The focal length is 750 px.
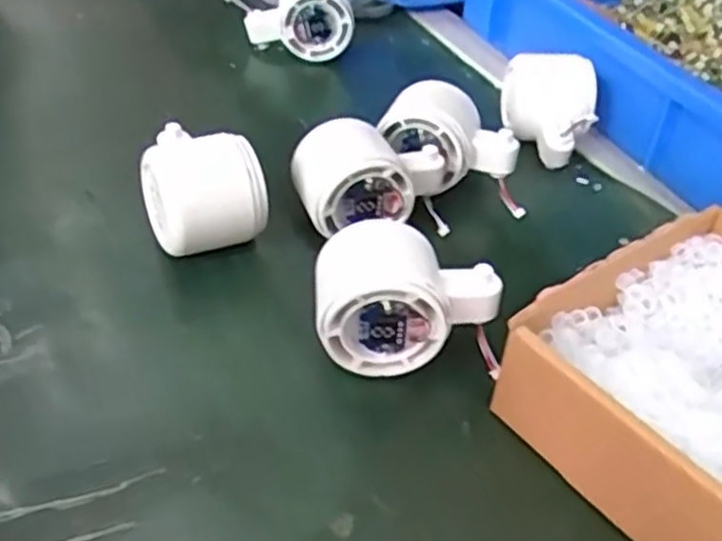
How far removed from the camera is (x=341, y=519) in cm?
29.5

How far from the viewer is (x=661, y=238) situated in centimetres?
36.8

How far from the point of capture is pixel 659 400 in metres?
0.308

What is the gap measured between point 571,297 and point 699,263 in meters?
0.088

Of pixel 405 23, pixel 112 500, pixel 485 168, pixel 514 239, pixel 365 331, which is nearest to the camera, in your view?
pixel 112 500

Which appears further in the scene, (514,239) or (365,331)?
(514,239)

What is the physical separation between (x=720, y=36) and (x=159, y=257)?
51.1 centimetres

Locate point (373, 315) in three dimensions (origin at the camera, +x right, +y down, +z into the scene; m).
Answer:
(0.006, 0.020, 0.331)

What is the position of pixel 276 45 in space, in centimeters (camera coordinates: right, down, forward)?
(-6.9, -18.5, 61.9)

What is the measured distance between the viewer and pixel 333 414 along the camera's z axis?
0.342 meters

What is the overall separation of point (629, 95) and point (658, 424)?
289 mm

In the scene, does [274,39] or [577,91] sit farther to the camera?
[274,39]

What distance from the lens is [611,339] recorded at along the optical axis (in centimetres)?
34.1

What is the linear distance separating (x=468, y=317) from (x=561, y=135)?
0.193 meters

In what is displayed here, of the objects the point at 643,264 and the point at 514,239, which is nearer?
the point at 643,264

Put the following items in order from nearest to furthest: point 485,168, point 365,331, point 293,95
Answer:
point 365,331, point 485,168, point 293,95

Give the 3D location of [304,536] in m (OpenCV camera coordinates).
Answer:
(-0.022, 0.101, 0.287)

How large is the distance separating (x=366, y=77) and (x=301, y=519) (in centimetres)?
41.9

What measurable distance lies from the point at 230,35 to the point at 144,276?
300 millimetres

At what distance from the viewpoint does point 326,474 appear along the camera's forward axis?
0.312 meters

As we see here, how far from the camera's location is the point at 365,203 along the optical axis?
1.340ft

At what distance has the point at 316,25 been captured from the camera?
59.2cm

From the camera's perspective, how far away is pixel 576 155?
1.705 feet
